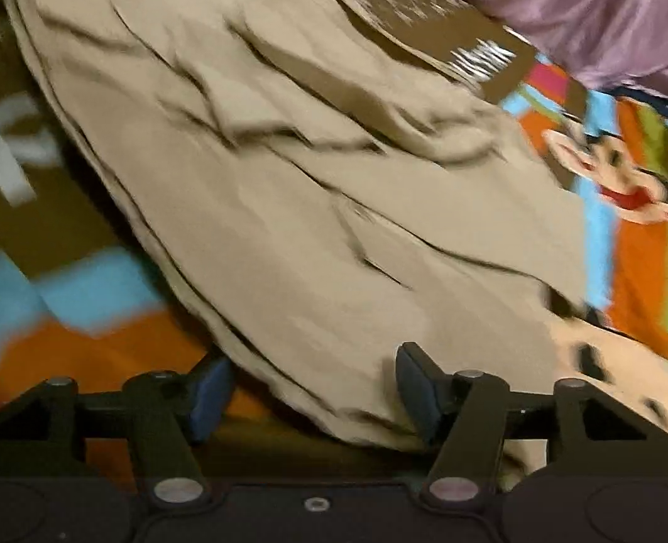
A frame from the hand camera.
Q: How far off is point (x=441, y=206) from whoever took this picture?
a) 34.9 cm
b) 55.8 cm
A: a) 34.9 cm
Q: Judging by depth only, is point (x=665, y=83) nearer to the viewer than point (x=56, y=411)?
a) Yes
b) No
A: b) No
Q: Is point (x=80, y=173) further back in the scene than point (x=470, y=219)?
a) Yes
b) No
A: b) No
Q: Point (x=550, y=204): more than 30 cm from the lens or not?
a) No
b) Yes
A: b) Yes
